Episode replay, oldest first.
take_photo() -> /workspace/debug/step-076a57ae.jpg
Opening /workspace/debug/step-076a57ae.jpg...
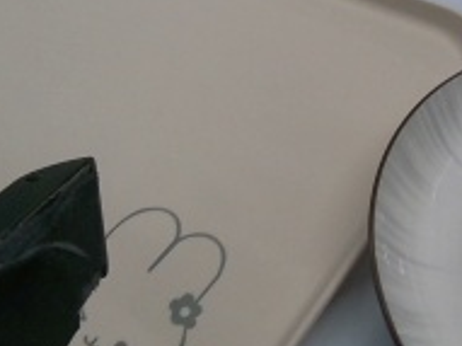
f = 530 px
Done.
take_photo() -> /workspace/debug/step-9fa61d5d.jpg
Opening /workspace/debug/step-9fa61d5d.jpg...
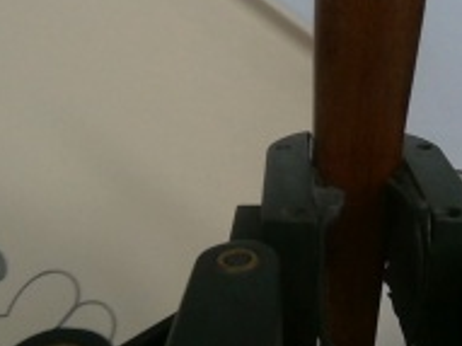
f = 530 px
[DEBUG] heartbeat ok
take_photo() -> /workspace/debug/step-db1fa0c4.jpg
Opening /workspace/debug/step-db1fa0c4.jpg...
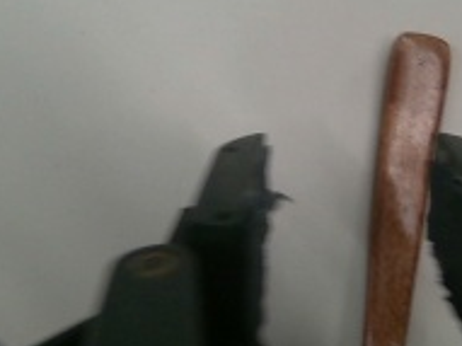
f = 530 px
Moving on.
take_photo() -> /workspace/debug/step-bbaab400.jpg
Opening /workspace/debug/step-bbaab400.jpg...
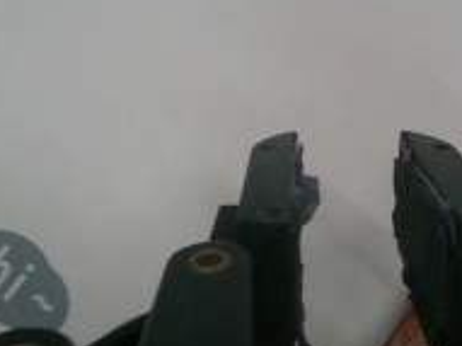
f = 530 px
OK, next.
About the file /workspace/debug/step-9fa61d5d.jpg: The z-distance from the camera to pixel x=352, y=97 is 0.08 m.
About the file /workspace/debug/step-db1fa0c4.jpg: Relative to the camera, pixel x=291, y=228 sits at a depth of 0.14 m.
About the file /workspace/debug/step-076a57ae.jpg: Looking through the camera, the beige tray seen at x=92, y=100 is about 0.26 m away.
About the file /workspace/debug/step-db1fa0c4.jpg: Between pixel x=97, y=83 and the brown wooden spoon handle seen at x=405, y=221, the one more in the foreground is the brown wooden spoon handle seen at x=405, y=221.
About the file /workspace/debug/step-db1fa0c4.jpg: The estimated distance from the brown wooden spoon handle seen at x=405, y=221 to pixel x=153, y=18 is 0.09 m.
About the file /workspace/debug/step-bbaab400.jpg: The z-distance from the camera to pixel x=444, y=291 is 0.07 m.
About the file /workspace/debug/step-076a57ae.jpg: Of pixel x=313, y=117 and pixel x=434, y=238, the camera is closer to pixel x=434, y=238.
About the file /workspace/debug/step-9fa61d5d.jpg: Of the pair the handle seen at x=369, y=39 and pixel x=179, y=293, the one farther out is pixel x=179, y=293.
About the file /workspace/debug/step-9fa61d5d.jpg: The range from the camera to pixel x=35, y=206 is 0.26 m.
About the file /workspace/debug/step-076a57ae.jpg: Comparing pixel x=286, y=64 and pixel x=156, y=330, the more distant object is pixel x=286, y=64.
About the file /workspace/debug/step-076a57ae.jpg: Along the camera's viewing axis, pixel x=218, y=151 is 0.23 m out.
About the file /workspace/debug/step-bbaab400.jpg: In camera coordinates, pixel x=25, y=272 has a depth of 0.14 m.
